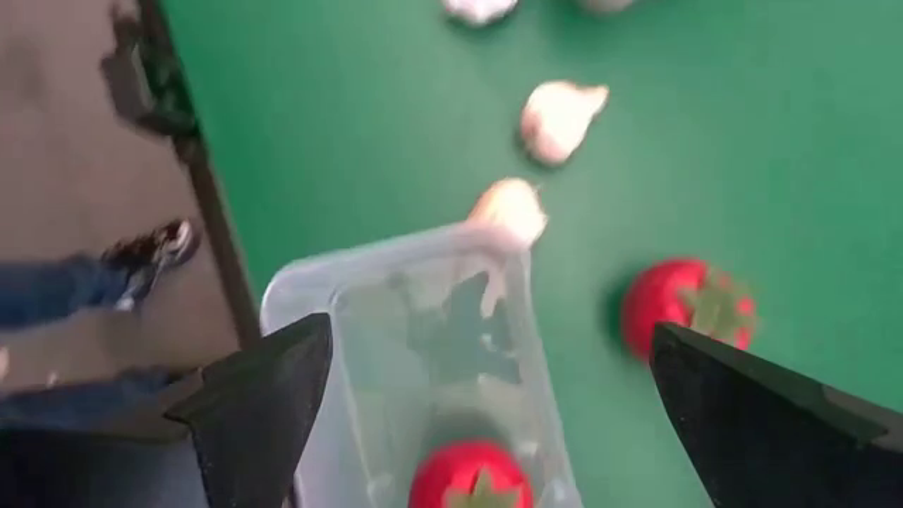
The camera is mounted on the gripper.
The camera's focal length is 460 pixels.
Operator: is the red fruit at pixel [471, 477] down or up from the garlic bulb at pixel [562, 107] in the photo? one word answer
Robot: Down.
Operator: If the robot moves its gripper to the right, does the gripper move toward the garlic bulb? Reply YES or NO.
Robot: YES.
